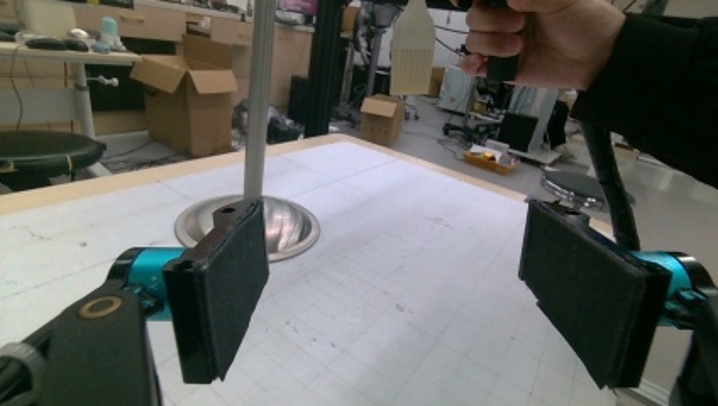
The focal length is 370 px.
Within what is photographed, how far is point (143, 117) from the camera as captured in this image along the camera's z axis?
7.778ft

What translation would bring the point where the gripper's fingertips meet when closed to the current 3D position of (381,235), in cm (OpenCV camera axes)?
(1.6, 3.1, 31.1)

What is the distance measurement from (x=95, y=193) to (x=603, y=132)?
20.26 inches

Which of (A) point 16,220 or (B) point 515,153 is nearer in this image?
(A) point 16,220

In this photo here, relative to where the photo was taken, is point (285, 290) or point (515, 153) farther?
point (515, 153)

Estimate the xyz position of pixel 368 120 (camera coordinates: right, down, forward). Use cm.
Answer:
(7.7, -69.8, 313.7)

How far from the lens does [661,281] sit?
6.1cm

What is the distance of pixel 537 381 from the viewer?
26.4cm

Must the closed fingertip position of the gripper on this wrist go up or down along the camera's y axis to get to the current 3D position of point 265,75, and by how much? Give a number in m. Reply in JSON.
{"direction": "up", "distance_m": 0.124}

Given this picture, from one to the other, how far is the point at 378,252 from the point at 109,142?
2402 millimetres

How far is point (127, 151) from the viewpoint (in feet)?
7.046

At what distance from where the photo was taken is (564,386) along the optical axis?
10.37 inches

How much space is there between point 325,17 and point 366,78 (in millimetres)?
2327

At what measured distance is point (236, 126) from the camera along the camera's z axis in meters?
2.586

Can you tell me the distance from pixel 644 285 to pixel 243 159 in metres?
0.569

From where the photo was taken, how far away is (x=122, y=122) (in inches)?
90.00

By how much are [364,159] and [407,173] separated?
8.5cm

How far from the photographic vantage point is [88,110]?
169.4cm

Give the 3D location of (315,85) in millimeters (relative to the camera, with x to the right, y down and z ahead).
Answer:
(-181, -489, 1531)

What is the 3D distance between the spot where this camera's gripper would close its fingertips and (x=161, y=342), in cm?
21.1

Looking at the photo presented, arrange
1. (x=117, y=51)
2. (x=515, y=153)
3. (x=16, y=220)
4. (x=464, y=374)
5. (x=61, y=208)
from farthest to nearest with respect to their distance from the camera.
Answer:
(x=515, y=153) → (x=117, y=51) → (x=61, y=208) → (x=16, y=220) → (x=464, y=374)

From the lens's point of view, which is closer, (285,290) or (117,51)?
(285,290)

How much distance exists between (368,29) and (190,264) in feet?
12.711

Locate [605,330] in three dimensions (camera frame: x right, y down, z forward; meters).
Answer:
(0.046, 0.024, 0.069)

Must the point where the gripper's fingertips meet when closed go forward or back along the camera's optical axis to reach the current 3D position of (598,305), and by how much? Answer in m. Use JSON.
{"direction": "back", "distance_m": 0.043}

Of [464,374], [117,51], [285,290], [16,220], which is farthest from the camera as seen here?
[117,51]

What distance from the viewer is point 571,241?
0.079 meters
